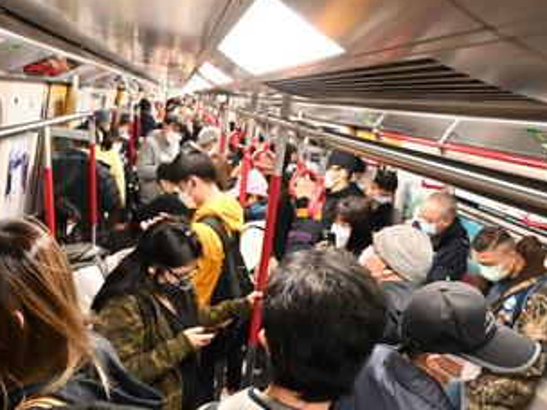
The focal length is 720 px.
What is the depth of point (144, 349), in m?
1.443
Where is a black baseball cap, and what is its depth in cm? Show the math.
Location: (463, 329)
Edge pixels: (407, 304), (535, 360)
Size in the image = sqrt((535 - 407)^2 + (360 - 304)^2) = 140 px
Actual size: about 22.5 cm
Depth = focal length * actual size / size in the image = 720 * 22.5 / 140 = 115.7 cm
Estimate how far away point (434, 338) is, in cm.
110.8
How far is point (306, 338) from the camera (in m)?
0.898
